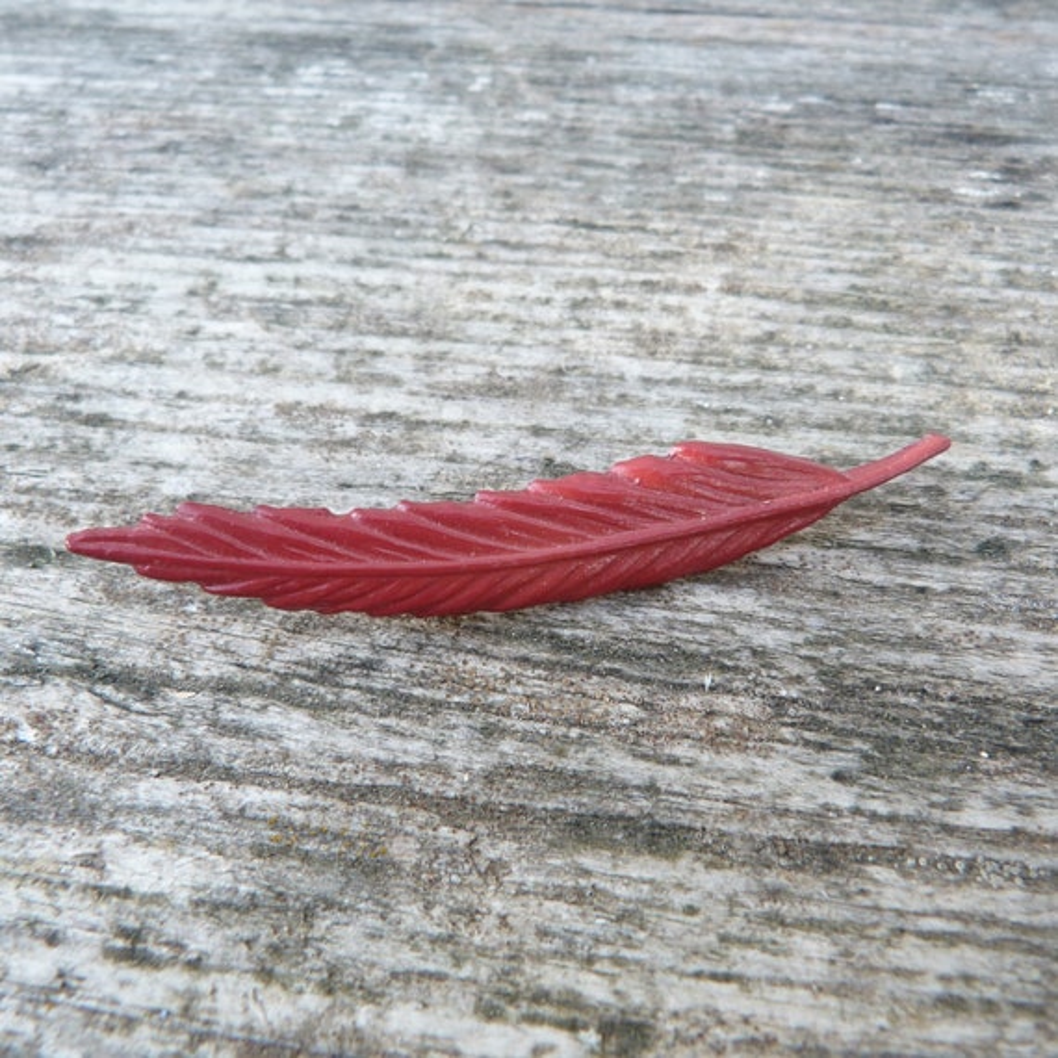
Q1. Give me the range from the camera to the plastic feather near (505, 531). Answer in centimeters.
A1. About 10 cm.

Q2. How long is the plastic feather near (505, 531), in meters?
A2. About 0.05 m.

